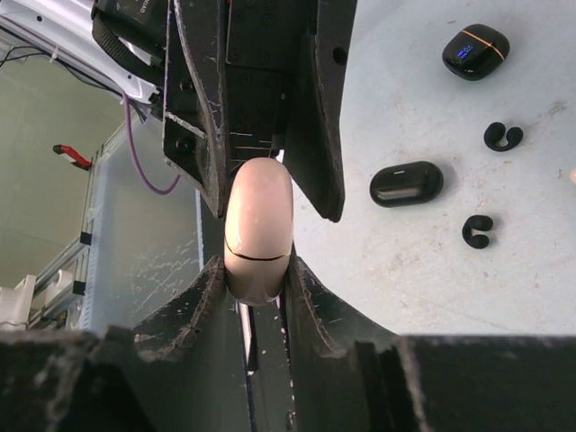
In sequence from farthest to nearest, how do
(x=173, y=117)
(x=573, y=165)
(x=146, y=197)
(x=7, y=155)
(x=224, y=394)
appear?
(x=7, y=155) → (x=146, y=197) → (x=224, y=394) → (x=573, y=165) → (x=173, y=117)

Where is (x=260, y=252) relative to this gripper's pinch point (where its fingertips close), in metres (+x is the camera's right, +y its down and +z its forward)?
(0.003, -0.006, -0.025)

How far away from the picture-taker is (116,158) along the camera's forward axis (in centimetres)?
91.9

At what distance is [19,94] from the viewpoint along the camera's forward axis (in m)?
1.704

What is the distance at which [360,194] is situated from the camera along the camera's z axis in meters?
0.408

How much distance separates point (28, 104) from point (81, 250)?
1.298 meters

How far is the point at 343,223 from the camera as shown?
0.410 meters

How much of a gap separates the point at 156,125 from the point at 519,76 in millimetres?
687

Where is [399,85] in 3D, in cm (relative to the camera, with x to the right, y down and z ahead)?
(11.8, -14.0, 42.3)

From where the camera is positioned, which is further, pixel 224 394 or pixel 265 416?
pixel 224 394

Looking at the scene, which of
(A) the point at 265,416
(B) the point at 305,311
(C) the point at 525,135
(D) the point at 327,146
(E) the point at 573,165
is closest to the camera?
(B) the point at 305,311

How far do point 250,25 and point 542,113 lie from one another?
0.255 metres

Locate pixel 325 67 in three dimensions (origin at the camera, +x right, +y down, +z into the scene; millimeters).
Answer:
(17, -68, 180)

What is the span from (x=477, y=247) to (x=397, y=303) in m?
0.081

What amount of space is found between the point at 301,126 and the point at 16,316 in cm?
101.0

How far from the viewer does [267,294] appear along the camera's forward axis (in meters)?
0.132

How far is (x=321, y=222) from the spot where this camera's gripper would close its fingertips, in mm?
284

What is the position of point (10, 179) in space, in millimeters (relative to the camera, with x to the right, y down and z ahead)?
(-1281, -168, 1683)

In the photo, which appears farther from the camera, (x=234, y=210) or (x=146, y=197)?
(x=146, y=197)

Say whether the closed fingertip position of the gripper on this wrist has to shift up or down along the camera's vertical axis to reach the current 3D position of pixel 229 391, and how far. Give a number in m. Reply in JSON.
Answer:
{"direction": "down", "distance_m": 0.177}

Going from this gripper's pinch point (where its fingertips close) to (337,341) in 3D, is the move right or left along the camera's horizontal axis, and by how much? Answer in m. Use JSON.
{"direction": "right", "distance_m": 0.021}

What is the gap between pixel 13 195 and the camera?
169.1cm

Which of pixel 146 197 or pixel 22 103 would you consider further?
pixel 22 103

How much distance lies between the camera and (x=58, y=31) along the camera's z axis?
411 mm

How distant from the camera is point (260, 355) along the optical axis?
1.375 ft

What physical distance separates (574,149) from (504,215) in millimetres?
65

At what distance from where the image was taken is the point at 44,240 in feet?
5.857
